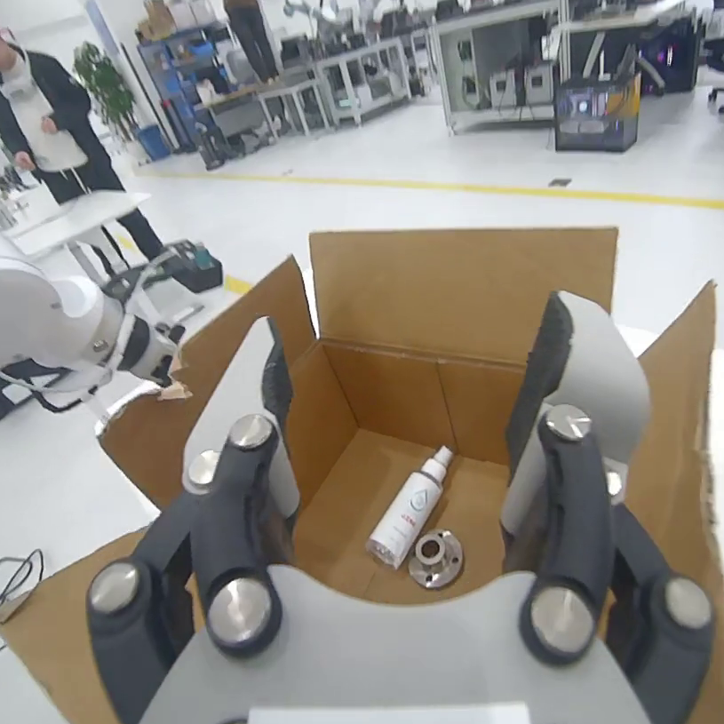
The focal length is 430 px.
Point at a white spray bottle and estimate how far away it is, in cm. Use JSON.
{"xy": [409, 507], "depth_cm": 43.3}
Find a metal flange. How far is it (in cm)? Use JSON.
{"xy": [433, 559], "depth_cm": 40.4}
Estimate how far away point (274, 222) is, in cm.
307.8
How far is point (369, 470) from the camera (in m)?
0.52
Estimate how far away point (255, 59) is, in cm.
441.2
